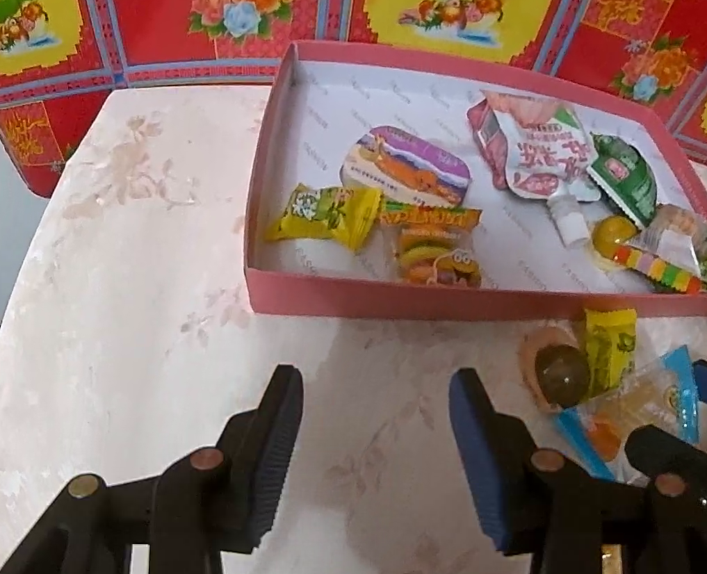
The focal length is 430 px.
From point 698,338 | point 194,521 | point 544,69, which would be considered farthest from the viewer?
point 544,69

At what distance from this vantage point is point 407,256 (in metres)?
0.17

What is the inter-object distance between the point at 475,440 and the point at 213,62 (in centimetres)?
26.2

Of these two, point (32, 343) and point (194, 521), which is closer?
point (194, 521)

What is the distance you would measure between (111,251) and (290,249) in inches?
3.37

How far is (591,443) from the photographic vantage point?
142mm

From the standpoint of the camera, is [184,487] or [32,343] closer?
[184,487]

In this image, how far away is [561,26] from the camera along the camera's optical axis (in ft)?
0.70

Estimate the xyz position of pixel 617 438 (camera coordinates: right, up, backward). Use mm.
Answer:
(106, -63, -141)

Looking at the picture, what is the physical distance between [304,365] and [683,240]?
0.619ft

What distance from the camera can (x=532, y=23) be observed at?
0.705ft

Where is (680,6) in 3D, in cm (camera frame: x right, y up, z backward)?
(22.4, 19.1, -17.7)

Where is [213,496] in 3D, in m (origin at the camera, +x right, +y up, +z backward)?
(-0.027, -0.040, -0.071)

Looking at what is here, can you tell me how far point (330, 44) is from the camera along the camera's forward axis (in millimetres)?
229

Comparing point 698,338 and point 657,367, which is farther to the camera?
point 698,338

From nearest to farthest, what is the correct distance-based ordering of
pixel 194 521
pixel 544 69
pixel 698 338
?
pixel 194 521 < pixel 698 338 < pixel 544 69

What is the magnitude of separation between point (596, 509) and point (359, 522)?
0.09 metres

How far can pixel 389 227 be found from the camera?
0.17 meters

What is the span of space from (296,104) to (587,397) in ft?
0.73

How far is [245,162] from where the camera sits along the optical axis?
0.700 feet

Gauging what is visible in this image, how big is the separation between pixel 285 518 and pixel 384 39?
0.846 feet

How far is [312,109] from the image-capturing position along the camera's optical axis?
238 mm

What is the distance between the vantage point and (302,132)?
0.742 feet
